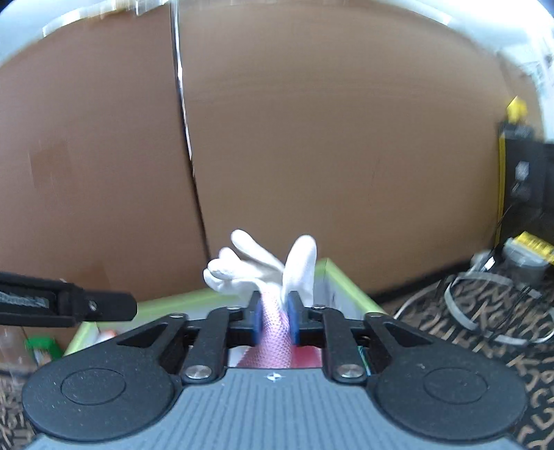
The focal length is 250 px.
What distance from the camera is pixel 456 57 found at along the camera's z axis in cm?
33.0

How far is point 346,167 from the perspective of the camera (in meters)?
0.316

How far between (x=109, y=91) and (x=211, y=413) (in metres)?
0.323

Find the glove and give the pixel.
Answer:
[267,273]

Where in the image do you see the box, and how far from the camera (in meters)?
(350, 289), 0.256 meters

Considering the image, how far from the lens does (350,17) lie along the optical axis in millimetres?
267

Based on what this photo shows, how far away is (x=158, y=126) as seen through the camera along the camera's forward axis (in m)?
0.248

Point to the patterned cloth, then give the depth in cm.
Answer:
(466, 354), 5.1 cm

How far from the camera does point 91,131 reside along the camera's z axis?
224mm

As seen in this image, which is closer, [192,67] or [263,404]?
[263,404]

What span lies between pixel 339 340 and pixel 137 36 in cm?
35.7

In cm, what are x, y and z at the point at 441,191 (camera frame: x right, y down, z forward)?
(28.3, -7.2, 37.3)

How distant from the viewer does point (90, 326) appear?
0.694 ft

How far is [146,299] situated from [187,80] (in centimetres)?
26.6

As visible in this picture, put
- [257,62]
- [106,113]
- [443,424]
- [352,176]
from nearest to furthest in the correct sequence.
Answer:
[443,424] < [106,113] < [257,62] < [352,176]

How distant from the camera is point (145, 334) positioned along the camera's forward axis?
0.074 meters

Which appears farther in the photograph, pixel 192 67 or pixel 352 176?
pixel 352 176

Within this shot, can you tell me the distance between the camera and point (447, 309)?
0.293m

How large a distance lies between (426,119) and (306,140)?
0.223 meters

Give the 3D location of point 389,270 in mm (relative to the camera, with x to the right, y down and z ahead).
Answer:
(176, 58, 371)
